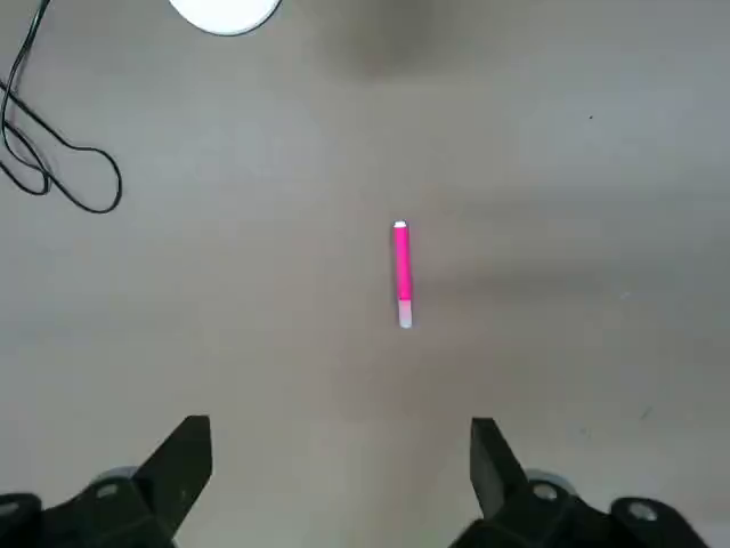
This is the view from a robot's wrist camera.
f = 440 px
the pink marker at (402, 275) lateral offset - 45 millimeters to the right
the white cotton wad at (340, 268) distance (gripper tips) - no white cotton wad visible
